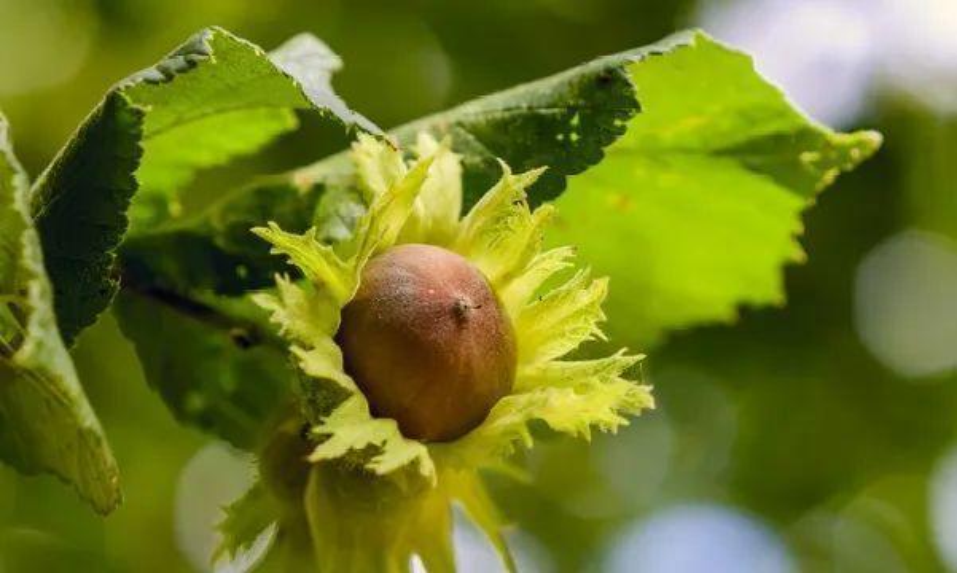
The range from the camera to the nut shell at 427,341 is 192 mm.
The range from the camera to pixel 588,307 is 200 mm.
The range from the camera to pixel 437,355 is 192 mm.
